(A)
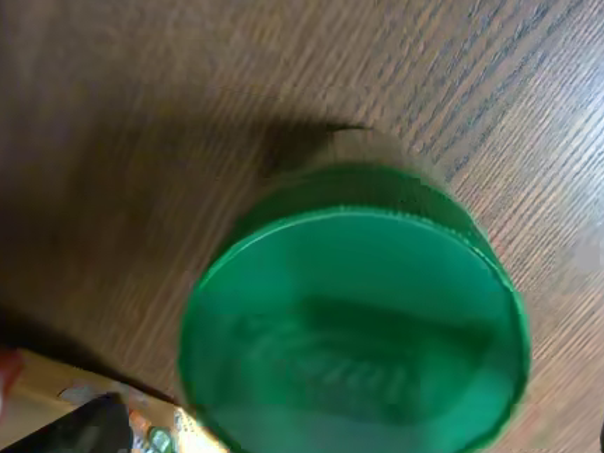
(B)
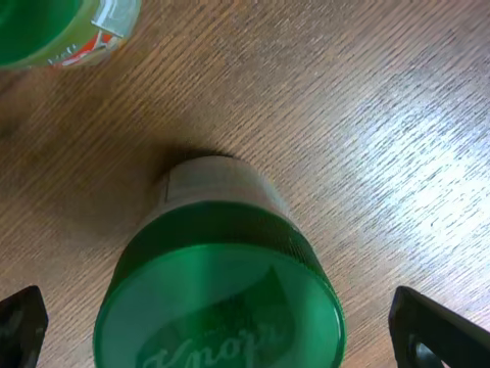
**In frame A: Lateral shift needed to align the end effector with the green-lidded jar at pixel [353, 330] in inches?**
0.1 inches left.

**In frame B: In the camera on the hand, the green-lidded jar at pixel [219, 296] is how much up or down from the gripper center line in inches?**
0.5 inches up.

